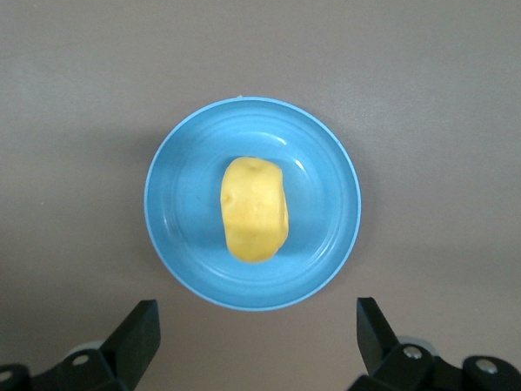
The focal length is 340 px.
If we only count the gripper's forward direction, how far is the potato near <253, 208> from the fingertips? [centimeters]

around 11.5 cm

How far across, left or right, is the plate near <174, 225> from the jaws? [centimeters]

8.9 cm to the left

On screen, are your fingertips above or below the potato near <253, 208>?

below

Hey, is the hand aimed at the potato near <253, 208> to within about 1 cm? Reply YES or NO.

NO

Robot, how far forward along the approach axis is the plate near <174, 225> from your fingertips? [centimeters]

around 16.0 cm

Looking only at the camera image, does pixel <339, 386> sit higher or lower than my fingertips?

lower

